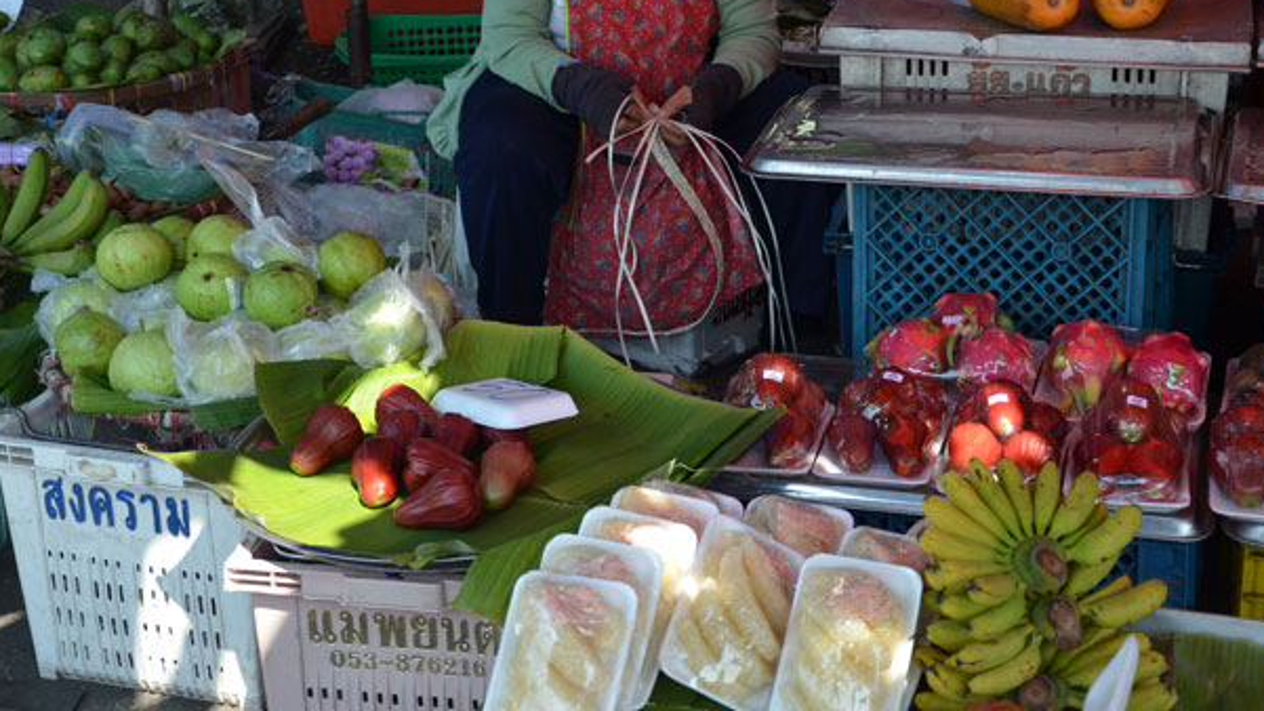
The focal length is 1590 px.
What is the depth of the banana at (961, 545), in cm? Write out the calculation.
Opposite edges: (919, 541), (1003, 556)
Actual size ≈ 10.8 cm
Size in pixels = √((1003 - 919)² + (556 - 541)²) = 85 px
Distance = focal length × actual size / size in pixels = 1590 × 10.8 / 85 = 202.0 cm
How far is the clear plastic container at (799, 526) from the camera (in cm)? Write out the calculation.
Opposite edges: (744, 512), (849, 534)
Actual size ≈ 15.3 cm
Size in pixels = √((849 - 744)² + (534 - 512)²) = 107 px
Distance = focal length × actual size / size in pixels = 1590 × 15.3 / 107 = 227.4 cm
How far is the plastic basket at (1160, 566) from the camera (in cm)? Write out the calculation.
Opposite edges: (1114, 571), (1202, 571)
Actual size ≈ 13.7 cm
Size in pixels = 1202 - 1114 = 88 px
Distance = focal length × actual size / size in pixels = 1590 × 13.7 / 88 = 247.5 cm
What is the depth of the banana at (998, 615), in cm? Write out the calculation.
Opposite edges: (969, 635), (1026, 603)
Actual size ≈ 8.0 cm
Size in pixels = √((1026 - 969)² + (635 - 603)²) = 65 px
Distance = focal length × actual size / size in pixels = 1590 × 8.0 / 65 = 195.7 cm
